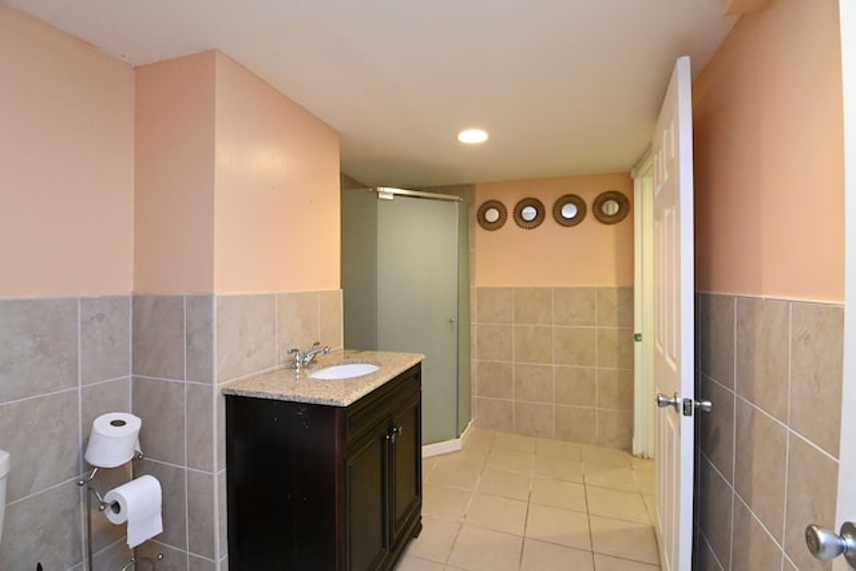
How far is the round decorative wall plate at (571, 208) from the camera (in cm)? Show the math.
Opposite edges: (552, 210), (586, 210)
Actual size ≈ 27.3 cm
Apparent size = 586 − 552 = 34 px
Focal length ≈ 370 px
Depth = focal length × actual size / apparent size = 370 × 27.3 / 34 = 297.1 cm
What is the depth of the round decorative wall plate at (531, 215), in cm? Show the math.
Opposite edges: (512, 213), (545, 213)
Actual size ≈ 26.6 cm
Apparent size = 545 − 512 = 33 px
Depth = focal length × actual size / apparent size = 370 × 26.6 / 33 = 298.2 cm
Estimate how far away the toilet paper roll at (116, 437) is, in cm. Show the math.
Opposite edges: (84, 452), (142, 452)
Actual size ≈ 18.9 cm
Apparent size = 142 − 84 = 58 px
Depth = focal length × actual size / apparent size = 370 × 18.9 / 58 = 120.6 cm
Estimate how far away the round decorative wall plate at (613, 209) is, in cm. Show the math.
Opposite edges: (591, 208), (630, 208)
Actual size ≈ 29.7 cm
Apparent size = 630 − 591 = 39 px
Depth = focal length × actual size / apparent size = 370 × 29.7 / 39 = 281.8 cm
